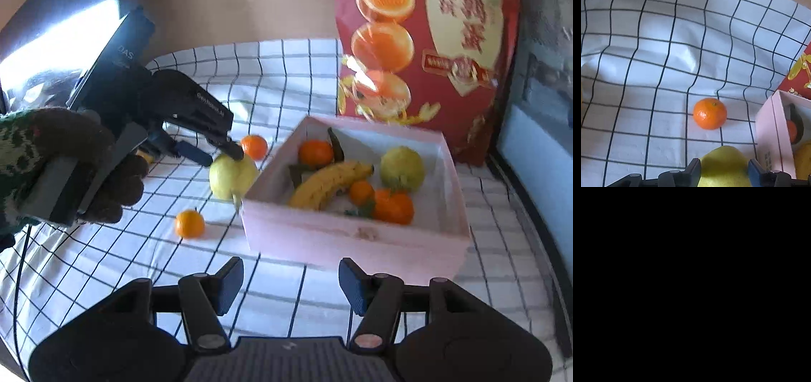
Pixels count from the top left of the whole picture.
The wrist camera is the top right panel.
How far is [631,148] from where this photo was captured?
0.200 metres

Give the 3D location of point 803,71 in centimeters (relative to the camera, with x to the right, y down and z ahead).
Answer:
(16.5, -3.9, 25.0)

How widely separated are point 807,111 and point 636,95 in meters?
0.251

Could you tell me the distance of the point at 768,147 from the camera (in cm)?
20.4

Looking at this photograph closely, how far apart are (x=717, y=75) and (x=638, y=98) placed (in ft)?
0.390

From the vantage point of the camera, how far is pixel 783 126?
0.607 ft

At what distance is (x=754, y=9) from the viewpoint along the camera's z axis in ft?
0.862

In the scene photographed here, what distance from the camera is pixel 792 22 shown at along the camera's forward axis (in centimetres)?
27.0

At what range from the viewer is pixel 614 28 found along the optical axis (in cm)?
23.5

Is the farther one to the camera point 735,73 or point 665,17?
point 735,73

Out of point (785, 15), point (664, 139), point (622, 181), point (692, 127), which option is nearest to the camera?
point (622, 181)

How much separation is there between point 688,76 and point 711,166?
14.8 centimetres

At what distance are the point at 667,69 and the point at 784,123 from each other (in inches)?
6.42

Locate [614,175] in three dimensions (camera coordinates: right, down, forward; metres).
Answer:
(-0.094, 0.085, 0.173)

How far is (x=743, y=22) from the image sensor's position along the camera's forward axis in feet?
0.928

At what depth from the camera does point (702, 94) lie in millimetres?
277

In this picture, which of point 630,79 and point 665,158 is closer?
point 665,158
